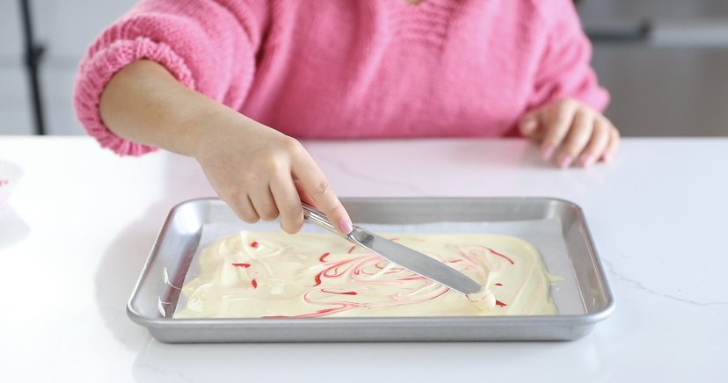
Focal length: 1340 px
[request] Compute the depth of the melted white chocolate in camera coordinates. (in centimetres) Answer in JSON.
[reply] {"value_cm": 95.1}
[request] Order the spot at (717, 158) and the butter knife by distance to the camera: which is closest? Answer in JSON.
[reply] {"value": "butter knife"}
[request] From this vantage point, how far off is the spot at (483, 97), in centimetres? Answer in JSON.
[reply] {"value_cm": 131.2}
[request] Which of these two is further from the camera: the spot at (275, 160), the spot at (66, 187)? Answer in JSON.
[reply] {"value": "spot at (66, 187)"}
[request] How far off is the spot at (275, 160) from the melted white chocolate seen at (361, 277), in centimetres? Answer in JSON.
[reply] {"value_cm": 11.1}
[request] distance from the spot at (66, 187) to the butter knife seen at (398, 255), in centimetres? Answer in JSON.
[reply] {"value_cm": 32.8}
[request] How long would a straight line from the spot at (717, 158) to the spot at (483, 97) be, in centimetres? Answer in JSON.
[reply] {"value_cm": 23.6}
